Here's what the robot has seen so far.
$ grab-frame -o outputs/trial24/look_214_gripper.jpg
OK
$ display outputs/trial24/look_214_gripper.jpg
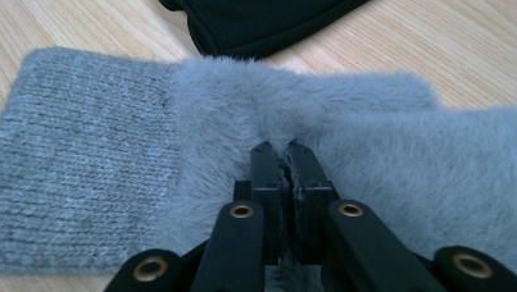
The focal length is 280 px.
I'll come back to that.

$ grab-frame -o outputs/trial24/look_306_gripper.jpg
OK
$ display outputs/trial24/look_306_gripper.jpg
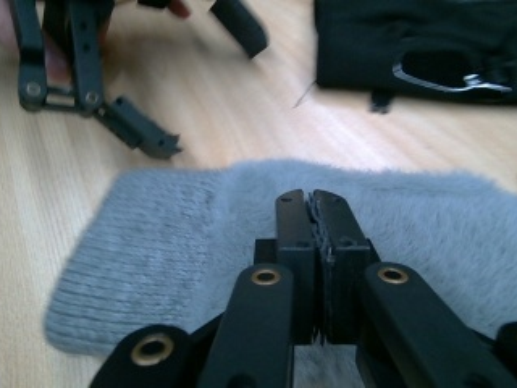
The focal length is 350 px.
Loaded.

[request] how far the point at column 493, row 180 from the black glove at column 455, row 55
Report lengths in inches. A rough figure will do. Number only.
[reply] 3
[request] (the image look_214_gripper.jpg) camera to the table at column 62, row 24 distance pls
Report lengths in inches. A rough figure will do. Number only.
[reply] 6
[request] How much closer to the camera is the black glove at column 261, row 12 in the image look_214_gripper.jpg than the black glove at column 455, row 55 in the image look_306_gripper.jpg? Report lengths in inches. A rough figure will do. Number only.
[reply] 2
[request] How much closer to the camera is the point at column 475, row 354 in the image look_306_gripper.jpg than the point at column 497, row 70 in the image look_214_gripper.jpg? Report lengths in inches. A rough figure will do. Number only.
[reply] 4
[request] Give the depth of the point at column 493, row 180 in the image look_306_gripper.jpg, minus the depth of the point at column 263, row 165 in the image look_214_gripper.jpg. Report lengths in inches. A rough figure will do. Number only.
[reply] 3
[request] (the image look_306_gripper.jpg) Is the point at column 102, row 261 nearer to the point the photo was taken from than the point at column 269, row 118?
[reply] Yes.
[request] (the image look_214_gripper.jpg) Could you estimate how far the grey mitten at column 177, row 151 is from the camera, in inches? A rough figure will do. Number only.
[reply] 5
